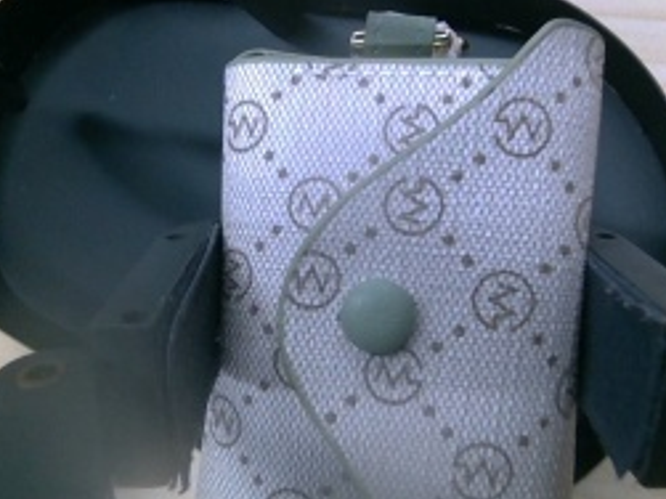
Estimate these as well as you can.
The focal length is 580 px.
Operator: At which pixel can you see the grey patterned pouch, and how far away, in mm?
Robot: (407, 306), 72 mm
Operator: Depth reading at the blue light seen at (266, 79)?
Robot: I can't tell, because I don't see any blue light.
